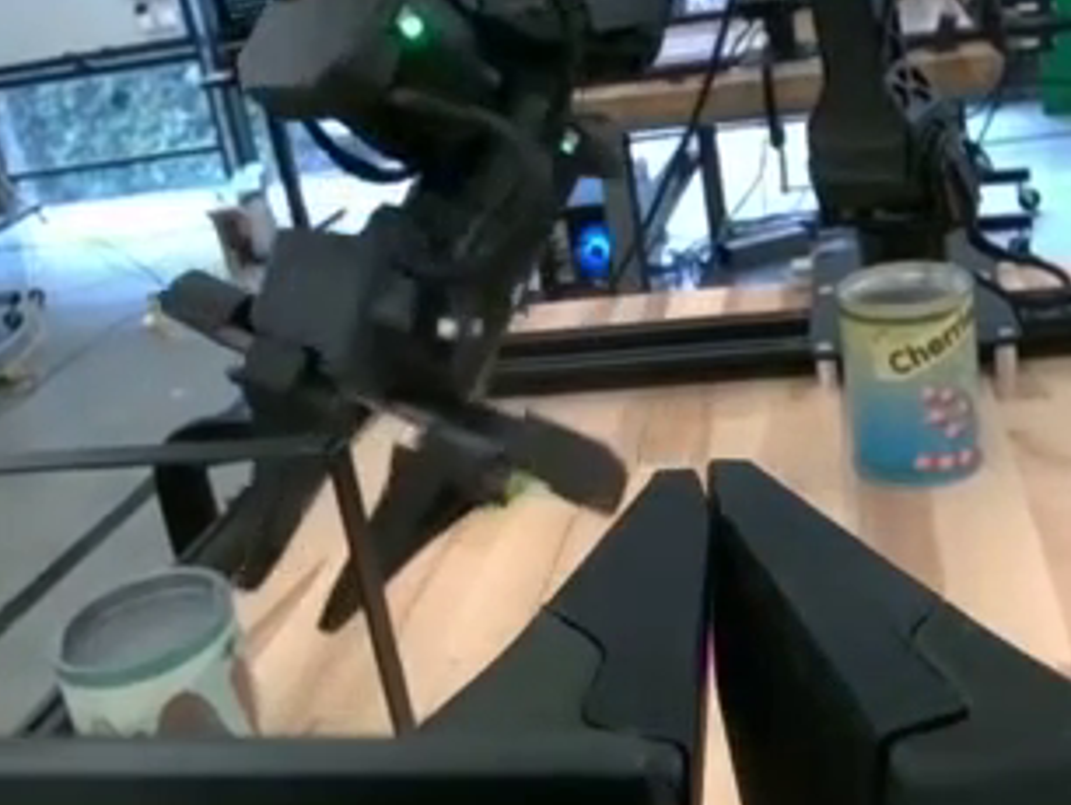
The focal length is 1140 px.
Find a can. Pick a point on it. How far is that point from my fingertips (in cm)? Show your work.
Where the fingertips would meet: at (697, 514), depth ≈ 11.0 cm
Can: at (911, 299), depth ≈ 56.2 cm
Ahead = object depth − fingertip depth = 56.2 − 11.0 = 45.2 cm
Right of the fingertips ≈ 14.8 cm
Down from the fingertips ≈ -2.7 cm
Total distance = √(ahead² + right² + down²) = √(45.2² + 14.8² + (-2.7)²) = 47.6 cm
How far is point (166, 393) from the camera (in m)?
3.220
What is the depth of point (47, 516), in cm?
265.6
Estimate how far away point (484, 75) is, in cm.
39.7
